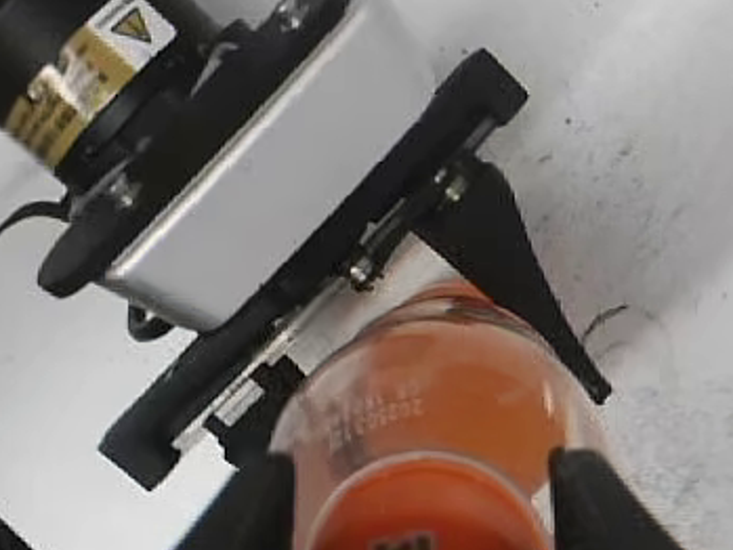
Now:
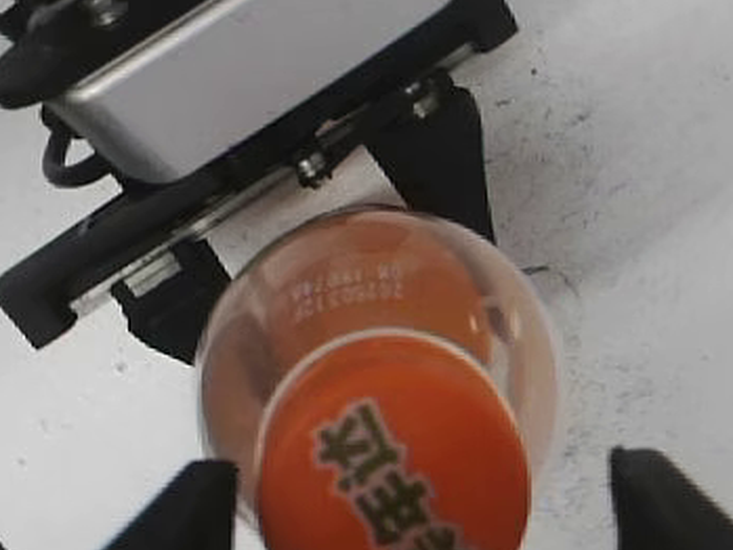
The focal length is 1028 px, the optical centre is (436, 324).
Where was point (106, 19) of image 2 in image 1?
[126, 201]
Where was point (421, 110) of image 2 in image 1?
[453, 193]
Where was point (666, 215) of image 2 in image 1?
out of view
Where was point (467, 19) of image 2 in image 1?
[476, 100]
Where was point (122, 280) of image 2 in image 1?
[213, 412]
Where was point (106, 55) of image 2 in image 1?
[132, 232]
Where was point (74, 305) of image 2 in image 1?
[176, 443]
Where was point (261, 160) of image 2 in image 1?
[311, 278]
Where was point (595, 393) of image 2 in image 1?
[706, 418]
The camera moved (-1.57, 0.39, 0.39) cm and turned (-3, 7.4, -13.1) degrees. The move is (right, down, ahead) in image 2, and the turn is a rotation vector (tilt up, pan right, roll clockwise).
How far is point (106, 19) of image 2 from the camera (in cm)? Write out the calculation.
In image 1: (126, 201)
Lens distortion: small
Corrected for the turn = (126, 201) rotated by (3, -7.4, 13.1) degrees = (17, 52)
Parallax in x = 17 − 106 = -89 px
Pixels from centre = 17 − 436 = -419 px
Depth = (focal length × move right − pixels from centre × move ahead) / parallax = (1028 × (-1.57) − (-419) × 0.39) / (-89) = (-1613.96 − (-163.41)) / (-89) = -1450.55 / (-89) = 16.3 cm
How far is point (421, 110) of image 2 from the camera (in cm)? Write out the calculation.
In image 1: (453, 193)
Lens distortion: small
Corrected for the turn = (453, 193) rotated by (3, -7.4, 13.1) degrees = (356, 130)
Parallax in x = 356 − 421 = -65 px
Pixels from centre = 356 − 436 = -80 px
Depth = (focal length × move right − pixels from centre × move ahead) / parallax = (1028 × (-1.57) − (-80) × 0.39) / (-65) = (-1613.96 − (-31.2)) / (-65) = -1582.76 / (-65) = 24.4 cm
